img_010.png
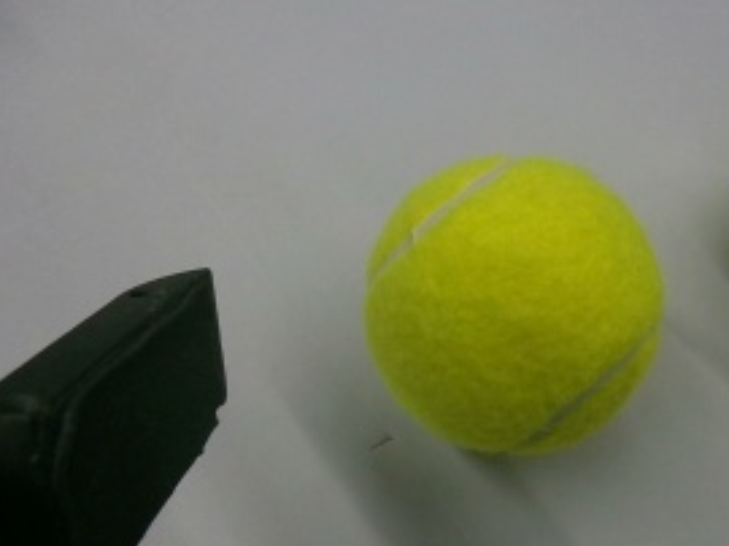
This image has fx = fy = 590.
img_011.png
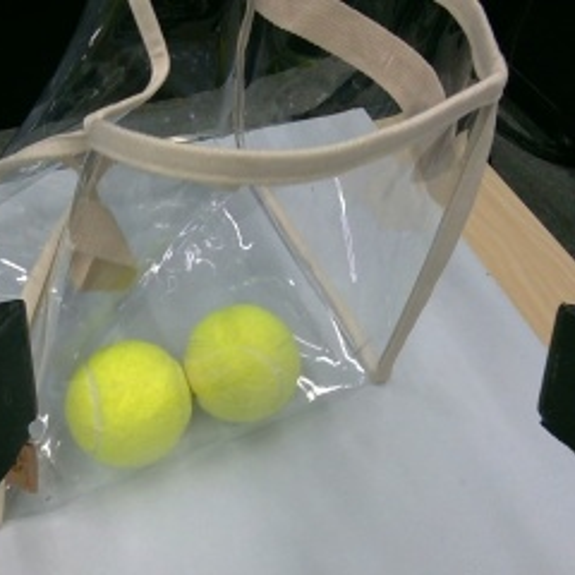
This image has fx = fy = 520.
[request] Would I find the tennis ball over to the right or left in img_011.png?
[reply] left
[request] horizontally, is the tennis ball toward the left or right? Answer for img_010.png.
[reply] right
